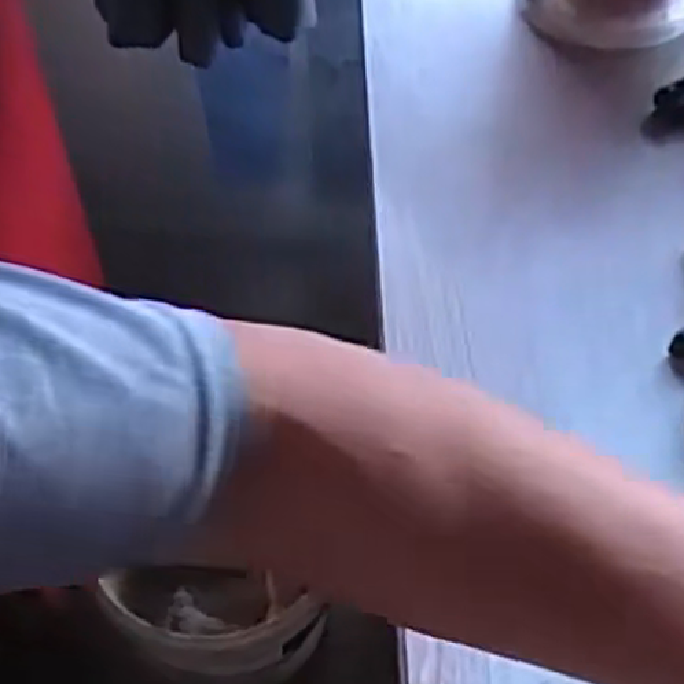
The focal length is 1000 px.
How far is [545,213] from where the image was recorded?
0.598 metres

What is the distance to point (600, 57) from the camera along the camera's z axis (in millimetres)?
642

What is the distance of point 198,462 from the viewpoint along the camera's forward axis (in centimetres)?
28.7

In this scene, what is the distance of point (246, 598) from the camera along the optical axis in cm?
110.2

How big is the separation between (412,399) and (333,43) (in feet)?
2.667

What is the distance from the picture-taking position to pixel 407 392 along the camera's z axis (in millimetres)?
308

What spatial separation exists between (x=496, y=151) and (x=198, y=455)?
39.3 cm

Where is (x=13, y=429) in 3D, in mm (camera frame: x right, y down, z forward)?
(-84, 23, 257)

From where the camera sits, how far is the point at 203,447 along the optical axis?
28.7 cm

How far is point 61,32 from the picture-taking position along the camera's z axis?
0.992m

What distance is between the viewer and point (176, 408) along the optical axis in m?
0.283

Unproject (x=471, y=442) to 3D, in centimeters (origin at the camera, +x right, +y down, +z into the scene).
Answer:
(4.0, 3.1, 30.0)

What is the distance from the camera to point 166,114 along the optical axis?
117.1 cm

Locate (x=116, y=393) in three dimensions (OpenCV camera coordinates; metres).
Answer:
(-0.061, 0.015, 0.274)

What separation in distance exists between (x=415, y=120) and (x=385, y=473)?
37.1 cm
